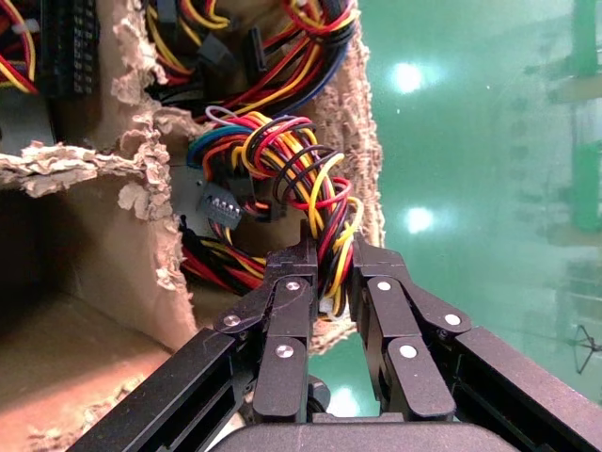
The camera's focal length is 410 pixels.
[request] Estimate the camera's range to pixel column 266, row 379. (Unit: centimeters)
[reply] Approximately 8.1 centimetres
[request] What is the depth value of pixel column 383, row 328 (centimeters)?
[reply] Approximately 9.6 centimetres
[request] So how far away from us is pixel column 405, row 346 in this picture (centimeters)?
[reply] Approximately 8.9 centimetres
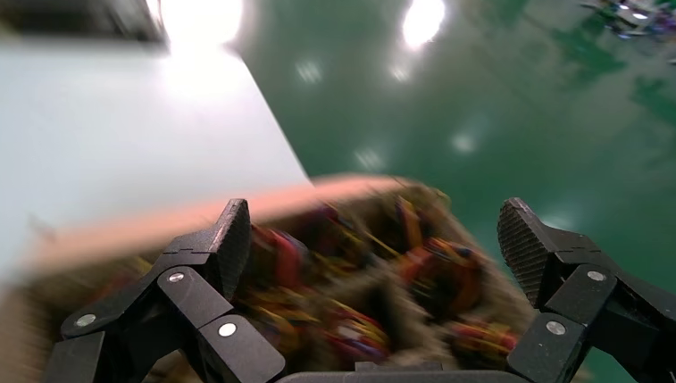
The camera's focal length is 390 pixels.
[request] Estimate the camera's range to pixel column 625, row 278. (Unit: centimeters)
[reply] Approximately 9.7 centimetres
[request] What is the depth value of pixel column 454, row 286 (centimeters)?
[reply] Approximately 40.3 centimetres
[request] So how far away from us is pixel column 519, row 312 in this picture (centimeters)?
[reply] Approximately 36.3 centimetres
